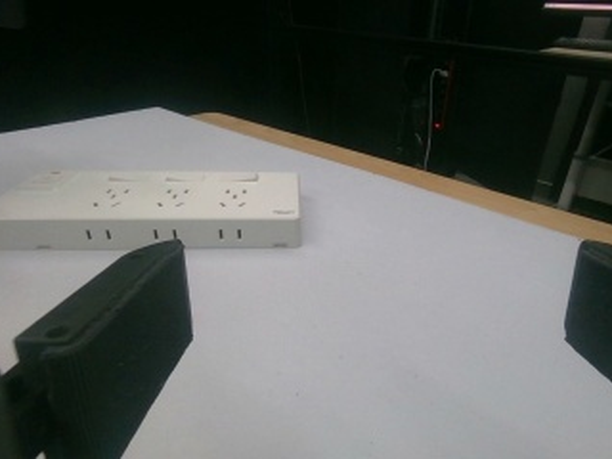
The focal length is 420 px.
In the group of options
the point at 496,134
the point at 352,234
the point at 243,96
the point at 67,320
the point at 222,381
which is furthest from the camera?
the point at 496,134

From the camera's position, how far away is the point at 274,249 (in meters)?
0.304

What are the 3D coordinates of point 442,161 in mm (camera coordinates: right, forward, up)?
(746, 2220, 369)

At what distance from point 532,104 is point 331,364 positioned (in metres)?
1.959

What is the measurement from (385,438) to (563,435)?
0.258 ft

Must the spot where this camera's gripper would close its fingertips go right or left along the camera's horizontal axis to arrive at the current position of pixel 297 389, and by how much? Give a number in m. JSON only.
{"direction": "left", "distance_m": 0.019}

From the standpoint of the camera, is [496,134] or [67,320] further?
[496,134]

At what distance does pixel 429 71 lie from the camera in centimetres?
201.9

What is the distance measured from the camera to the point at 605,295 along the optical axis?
0.258 feet

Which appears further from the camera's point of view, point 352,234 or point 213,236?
point 352,234

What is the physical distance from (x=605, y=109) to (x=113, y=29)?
1561 millimetres

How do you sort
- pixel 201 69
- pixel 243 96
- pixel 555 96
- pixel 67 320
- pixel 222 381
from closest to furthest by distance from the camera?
pixel 67 320, pixel 222 381, pixel 201 69, pixel 243 96, pixel 555 96

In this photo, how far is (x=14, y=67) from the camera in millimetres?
930

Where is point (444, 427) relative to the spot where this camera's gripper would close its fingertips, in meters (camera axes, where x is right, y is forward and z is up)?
(0.045, 0.065, -0.080)

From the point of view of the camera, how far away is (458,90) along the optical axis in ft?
6.812

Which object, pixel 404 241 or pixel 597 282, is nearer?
pixel 597 282

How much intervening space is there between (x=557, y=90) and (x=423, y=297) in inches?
72.67

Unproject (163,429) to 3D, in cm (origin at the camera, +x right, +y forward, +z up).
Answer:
(-5.9, 17.6, -8.3)

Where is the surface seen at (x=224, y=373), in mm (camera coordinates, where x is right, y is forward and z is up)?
(-39, 203, -70)

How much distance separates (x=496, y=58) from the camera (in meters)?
1.042

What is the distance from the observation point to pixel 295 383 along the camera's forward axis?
19.8 cm

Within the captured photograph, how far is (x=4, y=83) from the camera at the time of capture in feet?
3.024

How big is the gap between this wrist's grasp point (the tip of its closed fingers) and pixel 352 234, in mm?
217

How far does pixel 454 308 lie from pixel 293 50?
1533mm

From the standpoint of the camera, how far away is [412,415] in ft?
0.598

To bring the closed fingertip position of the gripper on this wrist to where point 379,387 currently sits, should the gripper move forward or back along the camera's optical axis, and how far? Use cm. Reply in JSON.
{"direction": "forward", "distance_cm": 8.5}

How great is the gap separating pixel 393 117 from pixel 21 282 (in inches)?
63.45
